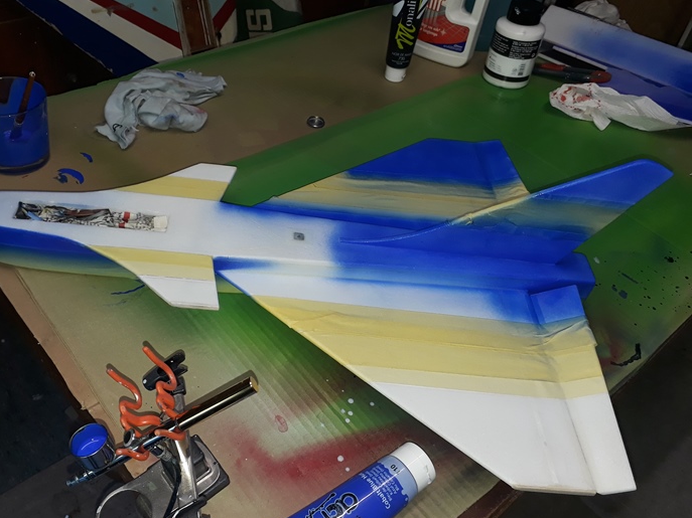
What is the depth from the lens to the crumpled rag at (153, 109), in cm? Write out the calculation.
Opposite edges: (104, 116), (226, 86)
Real size across the line of sight ≈ 16.0 cm
Size in the image = √((226 − 104)² + (116 − 86)²) = 126 px
Focal length ≈ 630 px
Depth = focal length × real size / size in the image = 630 × 16.0 / 126 = 80.0 cm
